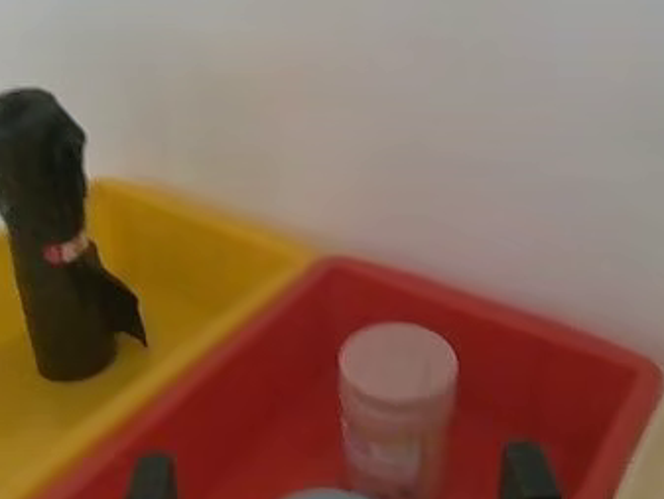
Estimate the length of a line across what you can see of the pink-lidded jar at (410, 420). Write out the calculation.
Actual size ≈ 4.6 cm
Endpoints: (341, 420), (450, 420)
Size in pixels = 450 − 341 = 109 px
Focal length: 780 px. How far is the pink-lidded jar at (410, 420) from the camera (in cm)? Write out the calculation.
Distance = focal length × actual size ÷ size in pixels = 780 × 4.6 ÷ 109 = 32.9 cm
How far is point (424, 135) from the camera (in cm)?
38.5
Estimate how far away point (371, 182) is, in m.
0.42
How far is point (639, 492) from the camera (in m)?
0.30
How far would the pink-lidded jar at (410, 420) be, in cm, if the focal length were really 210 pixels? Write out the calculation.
Distance = focal length × actual size ÷ size in pixels = 210 × 4.6 ÷ 109 = 8.9 cm
